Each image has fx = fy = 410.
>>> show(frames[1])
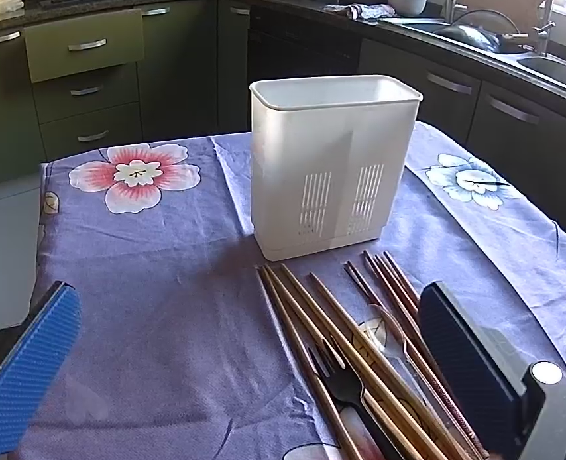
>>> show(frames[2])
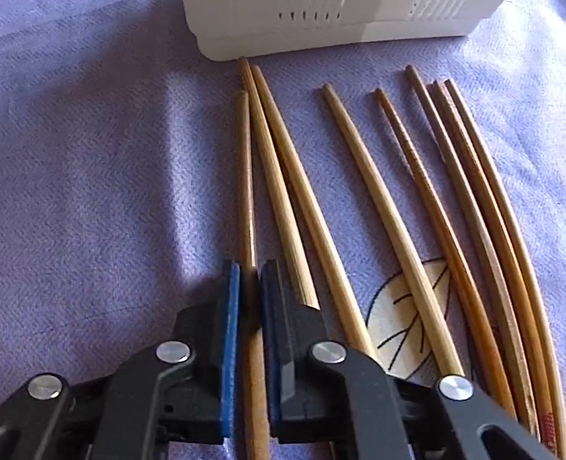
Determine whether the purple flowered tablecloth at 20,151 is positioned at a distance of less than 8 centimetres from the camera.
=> no
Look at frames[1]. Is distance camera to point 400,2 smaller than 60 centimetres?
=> no
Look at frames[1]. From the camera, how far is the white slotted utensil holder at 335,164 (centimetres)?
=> 33.3
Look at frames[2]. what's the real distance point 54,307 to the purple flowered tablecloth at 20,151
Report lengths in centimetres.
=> 6.2
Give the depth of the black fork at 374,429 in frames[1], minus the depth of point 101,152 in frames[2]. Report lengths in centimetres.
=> 12.3
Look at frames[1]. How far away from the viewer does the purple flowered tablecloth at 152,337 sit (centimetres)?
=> 30.8
